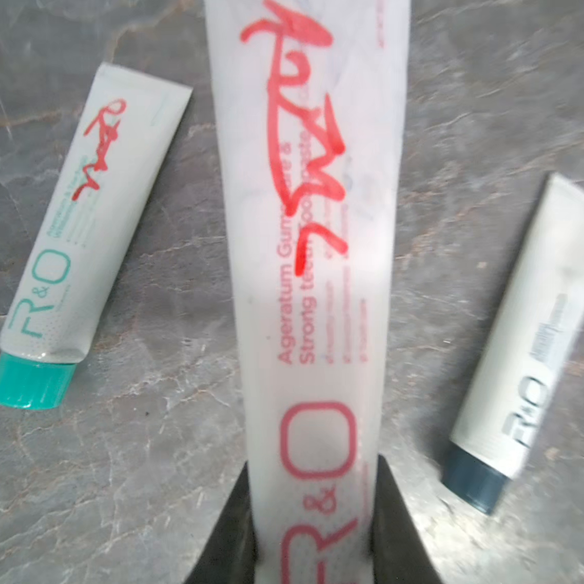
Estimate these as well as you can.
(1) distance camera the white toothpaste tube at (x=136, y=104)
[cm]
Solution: Approx. 17.1 cm.
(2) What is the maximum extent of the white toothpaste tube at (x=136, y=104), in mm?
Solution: Approx. 157 mm.
